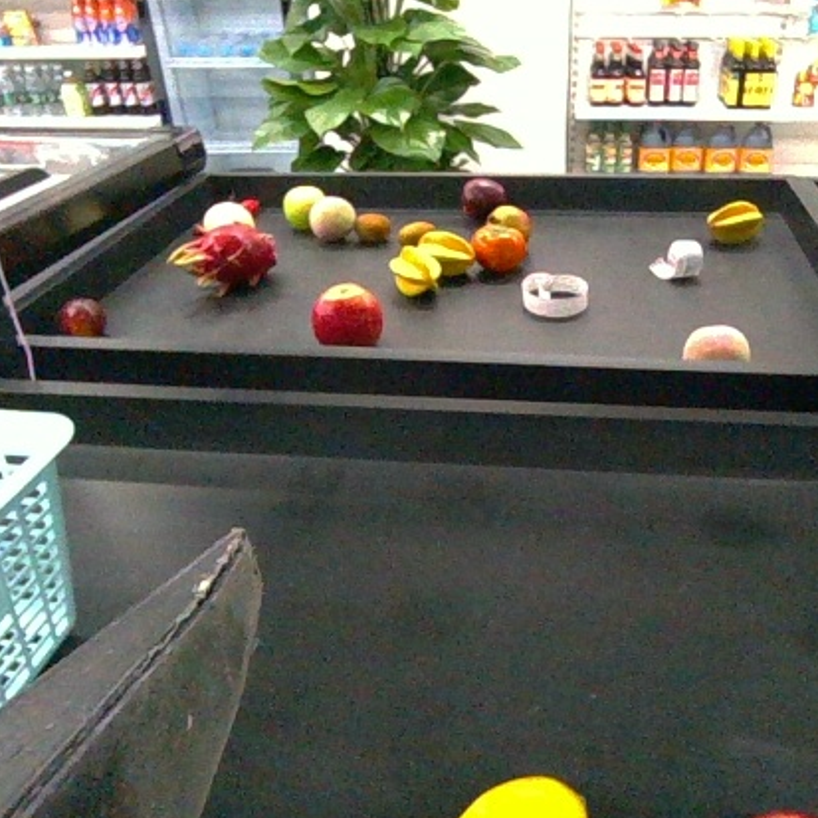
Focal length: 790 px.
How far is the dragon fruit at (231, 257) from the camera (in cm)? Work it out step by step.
Real size ≈ 13.9 cm
Endpoints: (188, 270), (273, 245)
Size in pixels = √((273 − 188)² + (270 − 245)²) = 89 px
Distance = focal length × real size ÷ size in pixels = 790 × 13.9 ÷ 89 = 123.4 cm
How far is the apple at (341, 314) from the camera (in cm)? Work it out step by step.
Real size ≈ 9.6 cm
Endpoints: (311, 314), (383, 314)
Size in pixels = 383 − 311 = 72 px
Distance = focal length × real size ÷ size in pixels = 790 × 9.6 ÷ 72 = 105.3 cm
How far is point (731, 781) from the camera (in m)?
0.540
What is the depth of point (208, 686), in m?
0.085
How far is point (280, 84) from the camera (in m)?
2.416
